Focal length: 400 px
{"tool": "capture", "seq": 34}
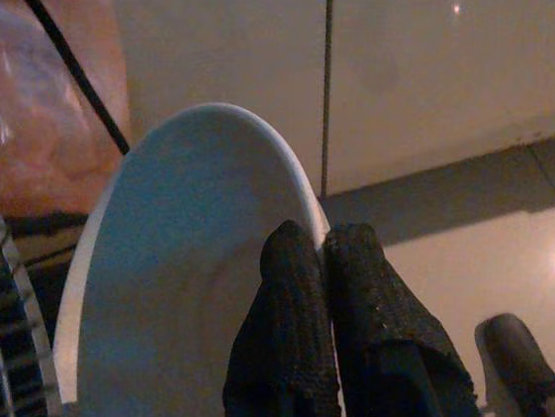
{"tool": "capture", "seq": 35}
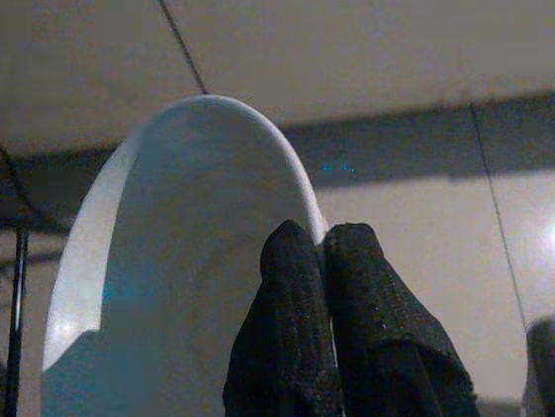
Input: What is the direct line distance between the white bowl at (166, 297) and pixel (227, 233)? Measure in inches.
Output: 1.8
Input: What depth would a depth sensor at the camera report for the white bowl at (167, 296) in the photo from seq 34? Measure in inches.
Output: 7.4
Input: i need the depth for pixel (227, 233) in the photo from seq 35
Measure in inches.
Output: 7.2
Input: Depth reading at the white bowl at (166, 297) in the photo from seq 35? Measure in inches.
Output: 7.6
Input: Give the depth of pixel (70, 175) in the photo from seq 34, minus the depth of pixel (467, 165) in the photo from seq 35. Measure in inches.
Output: -16.9
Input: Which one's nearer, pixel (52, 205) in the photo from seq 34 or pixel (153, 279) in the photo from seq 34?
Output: pixel (153, 279) in the photo from seq 34
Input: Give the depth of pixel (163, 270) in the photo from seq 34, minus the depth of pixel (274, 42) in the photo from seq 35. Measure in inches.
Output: -11.9
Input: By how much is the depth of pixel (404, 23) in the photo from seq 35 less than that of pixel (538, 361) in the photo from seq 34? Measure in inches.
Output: 3.3
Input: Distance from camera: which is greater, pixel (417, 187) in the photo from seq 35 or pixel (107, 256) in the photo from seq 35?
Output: pixel (417, 187) in the photo from seq 35
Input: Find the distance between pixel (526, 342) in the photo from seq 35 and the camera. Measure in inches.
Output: 22.5
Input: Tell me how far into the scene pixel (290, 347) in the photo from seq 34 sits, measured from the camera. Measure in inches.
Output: 2.4
